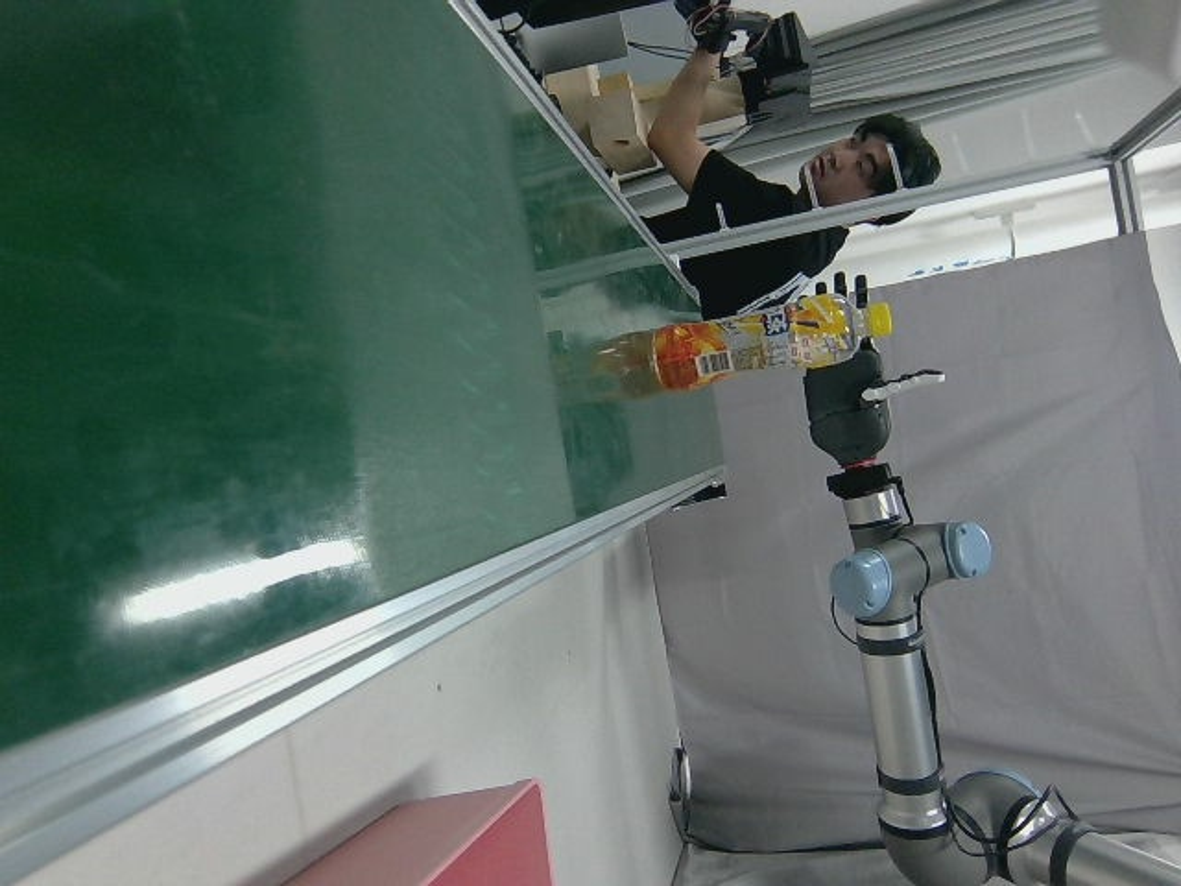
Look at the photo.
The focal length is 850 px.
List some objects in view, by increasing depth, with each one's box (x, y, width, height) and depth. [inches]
- red box: [288, 781, 266, 105]; 24.3 in
- cardboard box: [590, 74, 67, 98]; 70.7 in

